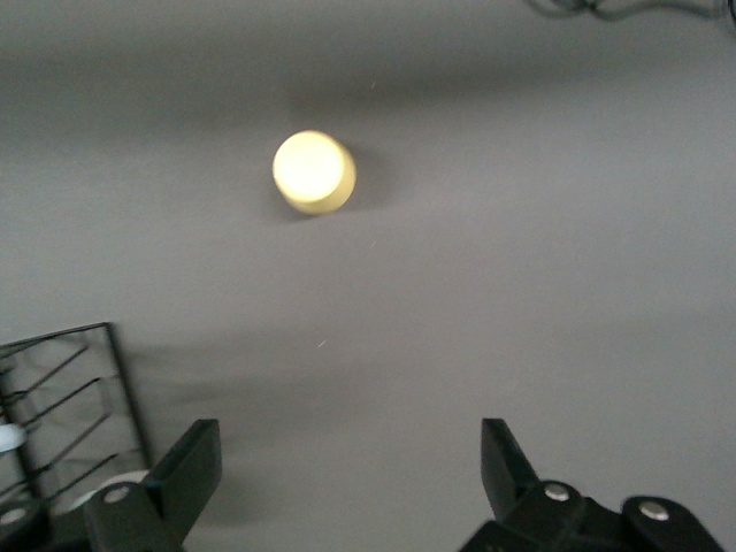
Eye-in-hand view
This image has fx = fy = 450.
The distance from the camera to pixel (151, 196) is 45.3 centimetres.
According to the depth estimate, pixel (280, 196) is 45.7 centimetres from the camera.
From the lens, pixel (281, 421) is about 49.3 centimetres away.
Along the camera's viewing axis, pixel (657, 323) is 49.2 centimetres out.
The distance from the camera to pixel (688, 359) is 50.0 centimetres.
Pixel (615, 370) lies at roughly 49.9 centimetres from the camera.
